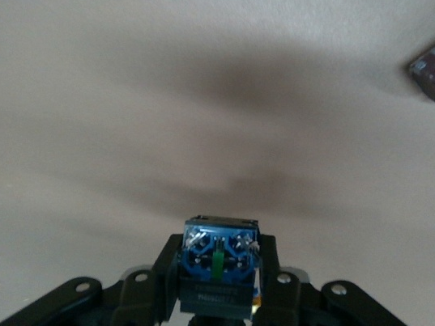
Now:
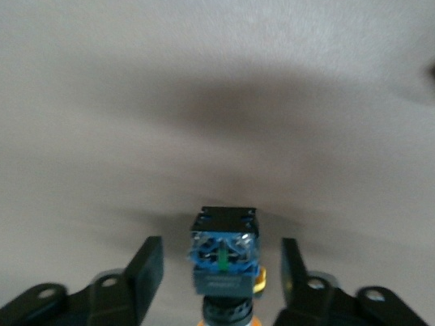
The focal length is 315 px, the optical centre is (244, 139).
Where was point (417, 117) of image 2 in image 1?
[391, 106]
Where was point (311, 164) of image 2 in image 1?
[300, 141]
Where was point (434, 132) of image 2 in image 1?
[405, 118]
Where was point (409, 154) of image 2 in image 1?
[383, 136]
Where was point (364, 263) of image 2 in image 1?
[341, 225]
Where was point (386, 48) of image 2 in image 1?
[368, 46]
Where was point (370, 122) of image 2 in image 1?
[352, 108]
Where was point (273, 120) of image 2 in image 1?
[270, 103]
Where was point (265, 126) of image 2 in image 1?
[263, 108]
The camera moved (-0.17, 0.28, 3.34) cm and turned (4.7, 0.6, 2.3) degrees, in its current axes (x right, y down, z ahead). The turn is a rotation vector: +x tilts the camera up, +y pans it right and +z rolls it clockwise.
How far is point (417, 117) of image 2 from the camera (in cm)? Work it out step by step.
In image 1: (391, 106)
Lens distortion: small
With the camera's turn undone = (391, 106) rotated by (-4.7, -0.6, -2.3) degrees = (385, 126)
Shift in x = 385 - 417 = -32 px
Pixels from centre = 385 - 244 = 141 px
Depth = (focal length * move right - pixels from centre * move ahead) / shift = (315 * (-0.17) - 141 * 3.34) / (-32) = (-53.55 - 470.94) / (-32) = -524.49 / (-32) = 16.4 cm
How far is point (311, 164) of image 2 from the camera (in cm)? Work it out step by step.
In image 1: (300, 141)
Lens distortion: small
With the camera's turn undone = (300, 141) rotated by (-4.7, -0.6, -2.3) degrees = (297, 165)
Shift in x = 297 - 311 = -14 px
Pixels from centre = 297 - 244 = 53 px
Depth = (focal length * move right - pixels from centre * move ahead) / shift = (315 * (-0.17) - 53 * 3.34) / (-14) = (-53.55 - 177.02) / (-14) = -230.57 / (-14) = 16.5 cm
